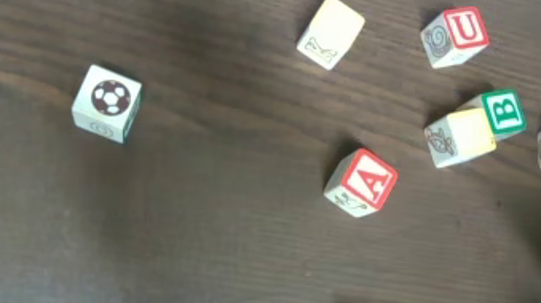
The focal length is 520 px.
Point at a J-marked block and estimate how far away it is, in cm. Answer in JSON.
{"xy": [361, 184], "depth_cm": 31.5}
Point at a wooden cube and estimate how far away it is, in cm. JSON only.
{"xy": [457, 37], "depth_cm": 35.5}
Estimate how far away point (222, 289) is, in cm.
31.3
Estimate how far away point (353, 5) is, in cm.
37.7
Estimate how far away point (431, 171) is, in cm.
36.4
